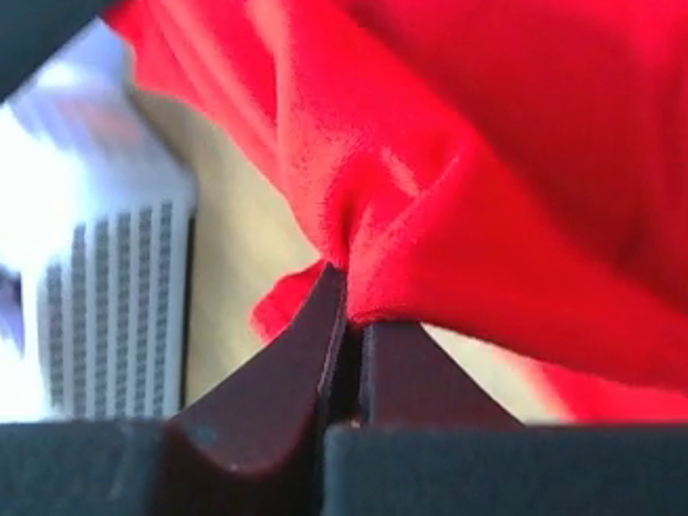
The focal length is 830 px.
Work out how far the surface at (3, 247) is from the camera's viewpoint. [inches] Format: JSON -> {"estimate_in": 17.8}
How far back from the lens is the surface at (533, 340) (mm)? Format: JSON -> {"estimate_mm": 141}
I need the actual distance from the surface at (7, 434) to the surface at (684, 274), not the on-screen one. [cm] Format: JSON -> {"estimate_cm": 18.8}
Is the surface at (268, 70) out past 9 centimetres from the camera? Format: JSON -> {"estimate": true}
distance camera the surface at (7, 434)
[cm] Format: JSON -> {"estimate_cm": 3.6}
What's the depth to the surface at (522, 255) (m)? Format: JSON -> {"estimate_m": 0.144}
